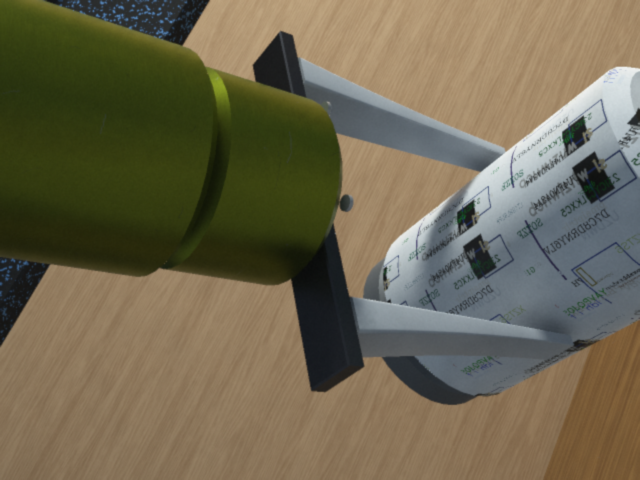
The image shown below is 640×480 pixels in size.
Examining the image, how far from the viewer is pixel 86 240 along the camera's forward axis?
0.201 meters

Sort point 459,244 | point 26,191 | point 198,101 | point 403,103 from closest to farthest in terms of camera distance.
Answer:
point 26,191
point 198,101
point 459,244
point 403,103

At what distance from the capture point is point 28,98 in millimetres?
180

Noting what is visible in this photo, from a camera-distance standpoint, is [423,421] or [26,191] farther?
[423,421]

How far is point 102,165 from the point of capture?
0.626 ft

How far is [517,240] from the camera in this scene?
28.7 cm

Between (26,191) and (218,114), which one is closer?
(26,191)

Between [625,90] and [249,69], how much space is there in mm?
1366

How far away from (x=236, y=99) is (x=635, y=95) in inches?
5.30

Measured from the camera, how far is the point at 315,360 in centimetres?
23.4

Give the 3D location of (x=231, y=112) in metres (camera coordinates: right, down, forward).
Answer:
(-0.023, -0.033, 0.216)

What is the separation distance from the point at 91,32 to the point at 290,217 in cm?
6.9

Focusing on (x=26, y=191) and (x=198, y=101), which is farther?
(x=198, y=101)

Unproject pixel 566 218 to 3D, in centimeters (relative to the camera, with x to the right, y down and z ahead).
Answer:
(8.1, -0.7, 27.3)

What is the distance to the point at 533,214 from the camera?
282mm

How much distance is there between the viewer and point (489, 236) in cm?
29.6

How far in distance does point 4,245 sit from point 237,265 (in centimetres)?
6.2

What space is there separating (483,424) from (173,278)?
572 mm

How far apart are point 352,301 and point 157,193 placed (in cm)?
6.6

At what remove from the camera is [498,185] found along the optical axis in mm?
299

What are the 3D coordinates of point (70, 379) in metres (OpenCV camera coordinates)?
(-0.416, 0.232, 1.388)

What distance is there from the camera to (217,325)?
1401mm

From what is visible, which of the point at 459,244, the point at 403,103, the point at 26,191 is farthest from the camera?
the point at 403,103
